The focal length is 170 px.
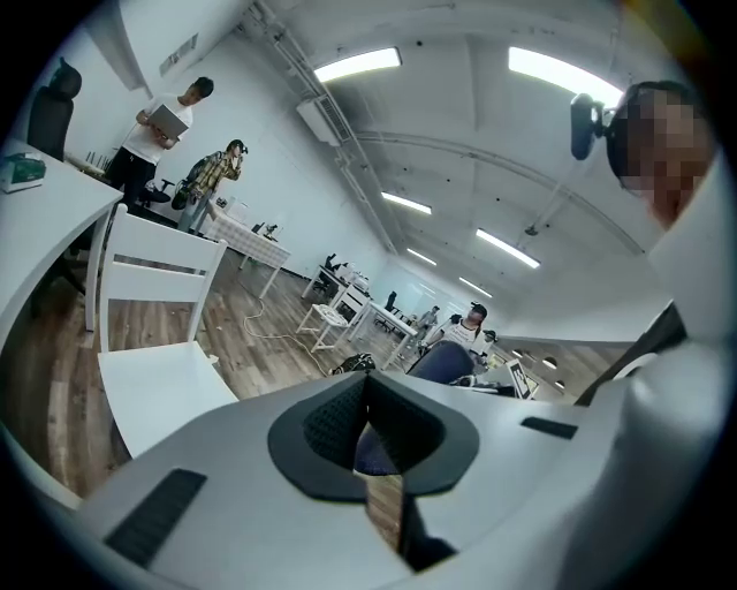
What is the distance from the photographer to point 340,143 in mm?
2528

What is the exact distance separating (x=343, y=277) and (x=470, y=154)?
2.765 meters

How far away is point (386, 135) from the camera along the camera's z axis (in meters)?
2.351

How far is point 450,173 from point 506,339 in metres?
4.888

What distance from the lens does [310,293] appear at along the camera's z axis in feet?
12.307

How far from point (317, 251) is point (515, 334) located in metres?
6.310

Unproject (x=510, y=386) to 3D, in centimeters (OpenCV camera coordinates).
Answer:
(17.4, 11.4, 15.7)

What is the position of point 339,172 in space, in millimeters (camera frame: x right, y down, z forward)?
(-628, -2813, 3591)

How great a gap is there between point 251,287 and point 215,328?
1198mm

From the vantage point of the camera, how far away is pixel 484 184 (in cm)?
238.1

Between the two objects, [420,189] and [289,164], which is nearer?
[289,164]

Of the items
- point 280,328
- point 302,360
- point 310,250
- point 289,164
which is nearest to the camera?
point 302,360

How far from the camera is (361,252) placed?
5.584 meters

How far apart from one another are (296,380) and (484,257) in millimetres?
5405

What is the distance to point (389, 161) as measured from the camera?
3321mm

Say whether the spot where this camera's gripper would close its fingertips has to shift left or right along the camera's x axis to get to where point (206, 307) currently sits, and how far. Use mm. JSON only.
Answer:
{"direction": "left", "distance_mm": 1432}

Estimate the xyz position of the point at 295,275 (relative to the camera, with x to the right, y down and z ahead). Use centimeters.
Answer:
(-183.0, -41.0, 431.6)

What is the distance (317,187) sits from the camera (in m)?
3.423

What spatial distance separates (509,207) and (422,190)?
196.8cm

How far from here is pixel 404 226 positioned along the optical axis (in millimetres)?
5669

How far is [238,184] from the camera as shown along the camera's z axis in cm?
223.7

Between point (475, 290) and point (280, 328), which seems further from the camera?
point (475, 290)

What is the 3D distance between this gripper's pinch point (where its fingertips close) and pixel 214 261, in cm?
63.6

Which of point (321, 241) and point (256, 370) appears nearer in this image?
point (256, 370)

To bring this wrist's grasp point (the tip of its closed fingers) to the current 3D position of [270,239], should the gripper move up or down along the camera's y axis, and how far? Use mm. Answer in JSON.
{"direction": "up", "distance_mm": 725}

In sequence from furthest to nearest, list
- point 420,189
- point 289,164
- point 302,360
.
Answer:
point 420,189 → point 289,164 → point 302,360

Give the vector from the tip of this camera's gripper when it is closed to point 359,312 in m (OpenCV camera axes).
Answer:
(-0.083, 0.210, 2.033)
